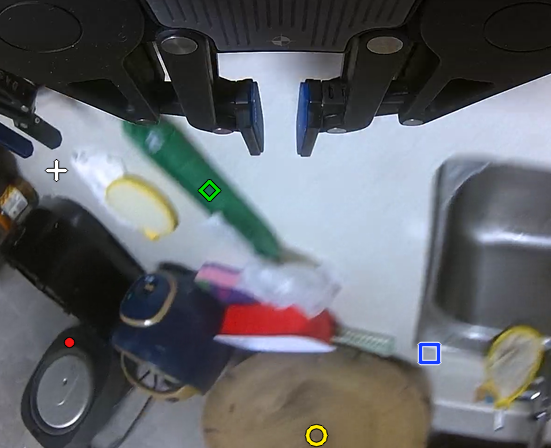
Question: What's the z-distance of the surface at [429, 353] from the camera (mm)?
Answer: 517

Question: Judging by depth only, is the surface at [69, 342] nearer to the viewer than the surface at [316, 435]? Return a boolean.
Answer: False

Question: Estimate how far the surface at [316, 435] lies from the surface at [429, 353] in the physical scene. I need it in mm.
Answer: 237

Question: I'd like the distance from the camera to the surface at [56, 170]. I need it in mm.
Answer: 535

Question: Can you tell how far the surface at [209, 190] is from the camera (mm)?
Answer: 354

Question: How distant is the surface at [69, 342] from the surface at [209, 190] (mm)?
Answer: 678

